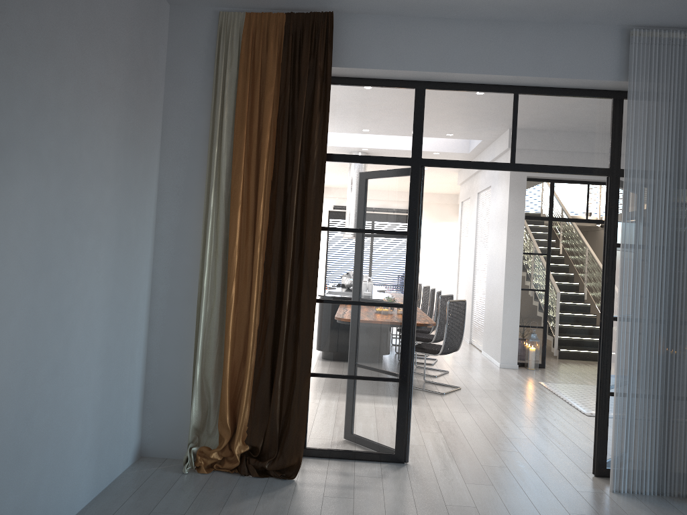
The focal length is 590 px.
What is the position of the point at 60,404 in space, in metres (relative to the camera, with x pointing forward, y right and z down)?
(2.87, -1.37, 0.78)

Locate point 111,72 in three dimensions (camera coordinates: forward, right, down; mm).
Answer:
(3217, -1257, -919)

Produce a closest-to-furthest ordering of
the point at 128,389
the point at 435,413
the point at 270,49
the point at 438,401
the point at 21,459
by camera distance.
the point at 21,459, the point at 128,389, the point at 270,49, the point at 435,413, the point at 438,401

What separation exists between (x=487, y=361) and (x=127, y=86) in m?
6.83

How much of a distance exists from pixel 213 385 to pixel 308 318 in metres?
0.79

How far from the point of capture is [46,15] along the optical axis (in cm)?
255

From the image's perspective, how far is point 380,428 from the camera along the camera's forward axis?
13.7 ft

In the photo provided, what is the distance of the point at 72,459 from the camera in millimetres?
3025

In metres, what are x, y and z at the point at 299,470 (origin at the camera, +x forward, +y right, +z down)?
(3.92, -0.29, 1.51)

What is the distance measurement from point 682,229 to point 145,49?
11.9 ft

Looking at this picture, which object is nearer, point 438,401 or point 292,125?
point 292,125

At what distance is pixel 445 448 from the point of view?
4.55 metres

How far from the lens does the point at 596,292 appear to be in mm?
10423

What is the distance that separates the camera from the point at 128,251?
360 cm

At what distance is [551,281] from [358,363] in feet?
21.7

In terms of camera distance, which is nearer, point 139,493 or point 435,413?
point 139,493

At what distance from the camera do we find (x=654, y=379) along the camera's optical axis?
12.7 ft

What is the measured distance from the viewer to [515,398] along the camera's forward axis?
642cm

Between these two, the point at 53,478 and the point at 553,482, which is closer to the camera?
the point at 53,478

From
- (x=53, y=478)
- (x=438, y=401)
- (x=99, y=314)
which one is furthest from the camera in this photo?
(x=438, y=401)

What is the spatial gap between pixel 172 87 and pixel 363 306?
201cm

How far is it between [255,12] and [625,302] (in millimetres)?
3138

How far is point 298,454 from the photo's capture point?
3.73m
